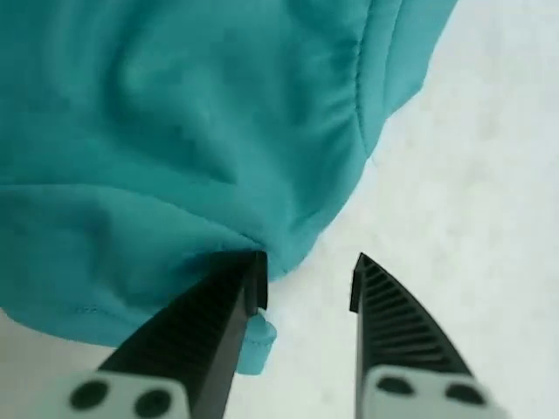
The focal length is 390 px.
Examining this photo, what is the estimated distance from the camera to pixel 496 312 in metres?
0.15

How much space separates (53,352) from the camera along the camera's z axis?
0.528ft

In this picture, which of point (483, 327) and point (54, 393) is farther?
point (483, 327)

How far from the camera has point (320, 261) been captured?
0.15m

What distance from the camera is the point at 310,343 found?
0.514ft

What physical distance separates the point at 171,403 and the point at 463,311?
0.12m

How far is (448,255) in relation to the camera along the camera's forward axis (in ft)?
0.47

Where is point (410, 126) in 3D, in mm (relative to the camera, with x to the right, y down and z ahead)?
(41, -28, 133)

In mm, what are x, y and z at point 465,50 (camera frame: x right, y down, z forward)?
(57, -51, 126)

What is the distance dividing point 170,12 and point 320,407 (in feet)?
0.52

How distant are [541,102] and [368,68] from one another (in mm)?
60

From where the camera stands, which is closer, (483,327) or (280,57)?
(280,57)

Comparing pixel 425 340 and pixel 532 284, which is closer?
pixel 425 340

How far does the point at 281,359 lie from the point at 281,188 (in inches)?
2.82

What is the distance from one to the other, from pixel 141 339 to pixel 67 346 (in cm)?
9.3

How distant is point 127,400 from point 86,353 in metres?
0.11

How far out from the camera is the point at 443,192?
138 mm

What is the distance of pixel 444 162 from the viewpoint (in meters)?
0.14

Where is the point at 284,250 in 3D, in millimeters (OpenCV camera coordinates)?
(-1, 14, 140)

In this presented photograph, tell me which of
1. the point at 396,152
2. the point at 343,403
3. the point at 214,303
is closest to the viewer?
the point at 214,303

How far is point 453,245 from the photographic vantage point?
0.471 ft

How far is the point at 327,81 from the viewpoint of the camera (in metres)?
0.12

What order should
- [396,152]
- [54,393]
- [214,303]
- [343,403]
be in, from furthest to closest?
[343,403] → [396,152] → [214,303] → [54,393]
